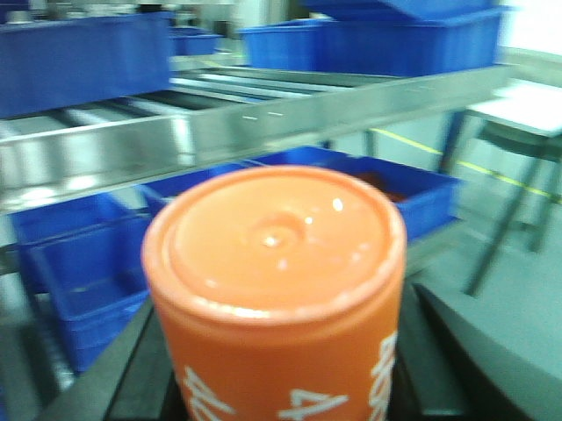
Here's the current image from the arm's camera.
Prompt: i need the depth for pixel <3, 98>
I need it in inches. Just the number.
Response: 43.3

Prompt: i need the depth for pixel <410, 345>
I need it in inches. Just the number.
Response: 4.2

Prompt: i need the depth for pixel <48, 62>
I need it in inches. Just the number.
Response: 36.9

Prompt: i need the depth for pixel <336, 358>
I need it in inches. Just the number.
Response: 2.8

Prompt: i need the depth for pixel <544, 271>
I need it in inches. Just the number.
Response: 100.5

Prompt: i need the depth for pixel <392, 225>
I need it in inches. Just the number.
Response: 3.2

